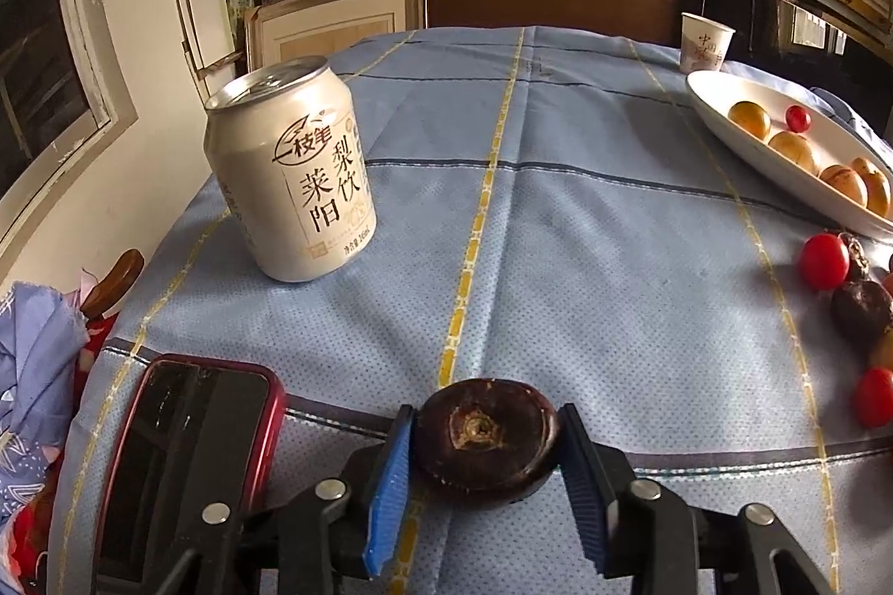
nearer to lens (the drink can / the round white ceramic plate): The drink can
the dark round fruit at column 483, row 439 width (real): 4.0 centimeters
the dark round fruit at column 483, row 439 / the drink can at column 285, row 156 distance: 11.5 centimeters
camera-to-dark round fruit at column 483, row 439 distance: 10.7 centimeters
